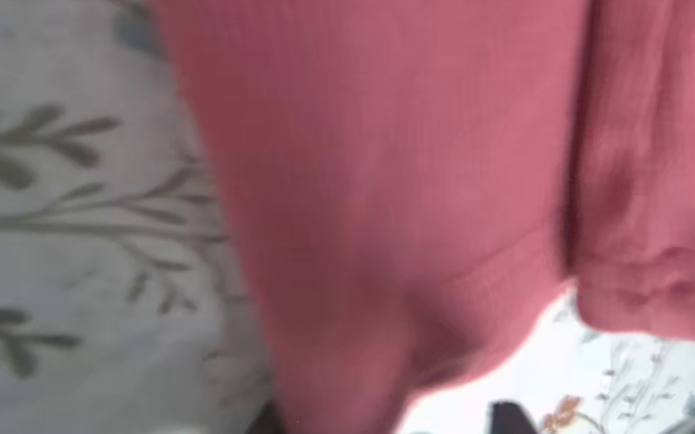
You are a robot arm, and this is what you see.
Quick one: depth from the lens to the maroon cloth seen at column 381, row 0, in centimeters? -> 5.8 centimeters.
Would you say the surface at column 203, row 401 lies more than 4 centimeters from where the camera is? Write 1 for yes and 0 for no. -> 1
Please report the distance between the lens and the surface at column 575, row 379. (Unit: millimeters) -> 143 millimeters.
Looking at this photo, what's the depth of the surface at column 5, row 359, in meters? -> 0.070 meters.
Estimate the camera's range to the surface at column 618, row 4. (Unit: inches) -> 2.8 inches.
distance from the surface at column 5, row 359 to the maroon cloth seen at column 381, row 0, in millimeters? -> 60 millimeters.
